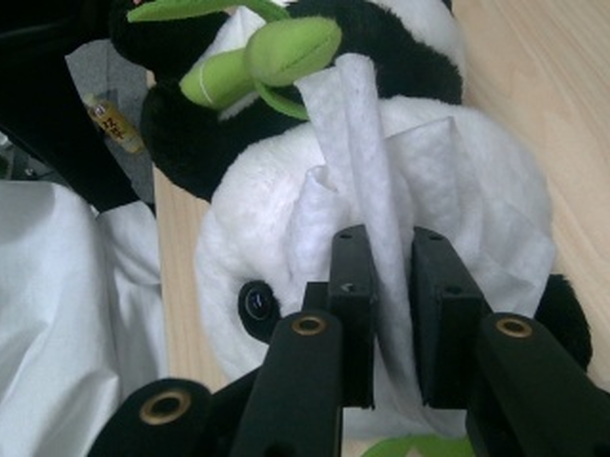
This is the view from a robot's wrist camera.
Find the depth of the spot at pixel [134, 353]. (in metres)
About 0.301 meters.

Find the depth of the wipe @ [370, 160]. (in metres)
About 0.091 meters.

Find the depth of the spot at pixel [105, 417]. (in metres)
About 0.266 meters.

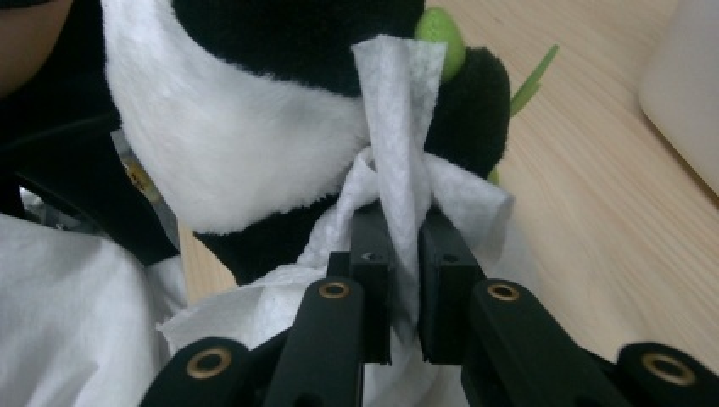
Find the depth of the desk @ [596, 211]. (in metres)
About 0.239 meters.

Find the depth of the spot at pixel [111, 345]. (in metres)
About 0.305 meters.

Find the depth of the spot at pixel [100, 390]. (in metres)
About 0.276 meters.

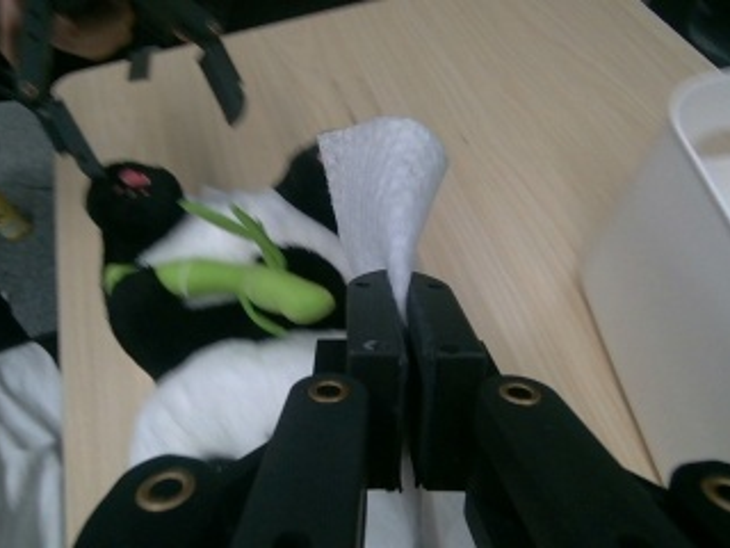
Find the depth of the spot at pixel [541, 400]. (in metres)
About 0.068 meters.

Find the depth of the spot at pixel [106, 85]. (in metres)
About 0.471 meters.

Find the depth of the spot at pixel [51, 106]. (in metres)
About 0.216 meters.

